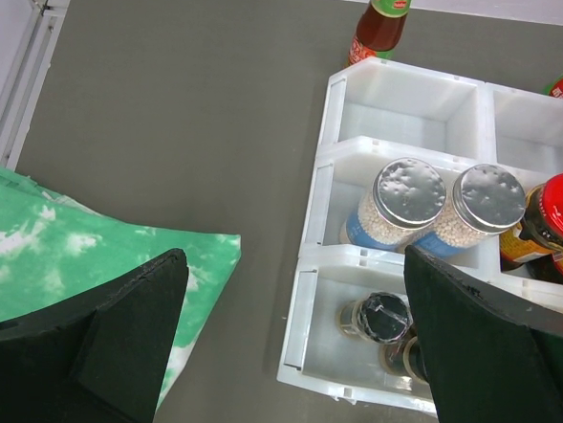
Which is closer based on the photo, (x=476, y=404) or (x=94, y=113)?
(x=476, y=404)

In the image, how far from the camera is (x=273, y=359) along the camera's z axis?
38.3 cm

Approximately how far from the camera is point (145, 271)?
0.383 feet

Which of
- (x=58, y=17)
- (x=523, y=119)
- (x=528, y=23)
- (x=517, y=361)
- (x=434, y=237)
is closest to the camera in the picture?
(x=517, y=361)

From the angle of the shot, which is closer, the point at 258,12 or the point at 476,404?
the point at 476,404

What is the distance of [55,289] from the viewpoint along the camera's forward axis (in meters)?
0.362

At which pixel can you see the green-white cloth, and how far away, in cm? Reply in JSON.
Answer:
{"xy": [68, 256], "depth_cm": 37.0}

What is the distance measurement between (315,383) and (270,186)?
8.86 inches

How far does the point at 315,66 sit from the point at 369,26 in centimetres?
11.7

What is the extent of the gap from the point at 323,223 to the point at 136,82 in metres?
0.309

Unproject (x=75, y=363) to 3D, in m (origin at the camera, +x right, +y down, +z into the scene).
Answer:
(-0.042, 0.031, 0.077)

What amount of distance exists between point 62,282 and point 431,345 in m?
0.359

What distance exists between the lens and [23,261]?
0.364m

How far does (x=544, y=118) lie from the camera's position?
0.454 metres

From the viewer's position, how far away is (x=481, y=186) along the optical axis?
298mm

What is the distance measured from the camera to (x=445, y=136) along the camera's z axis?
19.32 inches

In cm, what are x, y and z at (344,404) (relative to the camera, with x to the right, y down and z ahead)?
(6.3, 19.3, 37.2)

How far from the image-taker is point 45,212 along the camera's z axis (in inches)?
14.67
